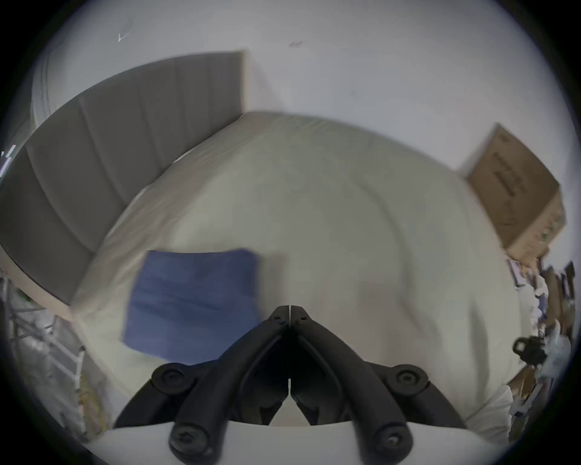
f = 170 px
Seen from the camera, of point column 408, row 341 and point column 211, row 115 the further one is point column 211, row 115.
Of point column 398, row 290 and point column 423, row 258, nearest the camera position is point column 398, row 290.
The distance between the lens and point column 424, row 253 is 34.0 cm.
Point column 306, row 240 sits 32.7 cm from the camera.
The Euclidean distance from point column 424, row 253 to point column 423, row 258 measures 1.7 cm.
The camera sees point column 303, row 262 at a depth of 29.9 cm.
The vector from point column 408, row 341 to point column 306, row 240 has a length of 27.7 cm.
